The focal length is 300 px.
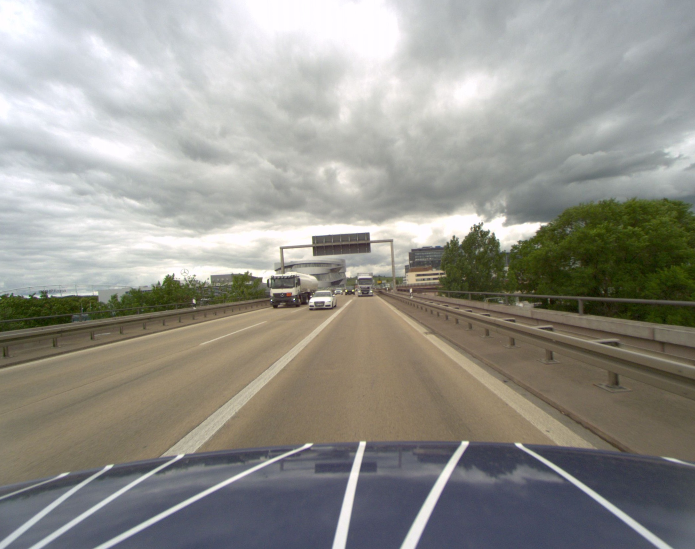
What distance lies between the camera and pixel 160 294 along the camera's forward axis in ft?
110

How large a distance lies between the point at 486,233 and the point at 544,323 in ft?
111

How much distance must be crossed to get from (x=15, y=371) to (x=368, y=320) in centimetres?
1152

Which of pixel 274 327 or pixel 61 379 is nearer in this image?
pixel 61 379

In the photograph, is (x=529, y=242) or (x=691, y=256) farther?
(x=529, y=242)

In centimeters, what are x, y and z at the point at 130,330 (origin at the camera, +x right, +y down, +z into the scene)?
(-1014, 268, 1477)

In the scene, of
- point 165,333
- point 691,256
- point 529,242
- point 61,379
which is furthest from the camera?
point 529,242

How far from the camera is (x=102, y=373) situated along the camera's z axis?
23.9ft

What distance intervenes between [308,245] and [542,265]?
32876 millimetres

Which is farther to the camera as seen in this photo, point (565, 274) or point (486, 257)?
point (565, 274)

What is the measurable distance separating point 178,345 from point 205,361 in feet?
11.6

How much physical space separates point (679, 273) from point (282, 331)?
139 ft

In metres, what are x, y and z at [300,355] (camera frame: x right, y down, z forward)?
(-1.19, 2.10, 7.79)

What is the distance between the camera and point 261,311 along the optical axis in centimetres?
2455

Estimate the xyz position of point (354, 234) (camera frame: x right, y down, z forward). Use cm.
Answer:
(117, -549, 4244)

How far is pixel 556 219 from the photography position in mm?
45332

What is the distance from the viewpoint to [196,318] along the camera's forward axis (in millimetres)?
19736

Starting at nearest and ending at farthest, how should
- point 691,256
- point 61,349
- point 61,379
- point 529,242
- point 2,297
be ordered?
1. point 61,379
2. point 61,349
3. point 691,256
4. point 2,297
5. point 529,242

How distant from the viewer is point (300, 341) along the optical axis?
9909mm

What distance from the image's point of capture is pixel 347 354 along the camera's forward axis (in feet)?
24.9

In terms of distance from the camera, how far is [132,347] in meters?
10.8

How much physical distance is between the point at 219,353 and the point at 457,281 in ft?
101

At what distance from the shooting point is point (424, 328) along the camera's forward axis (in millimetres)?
10837
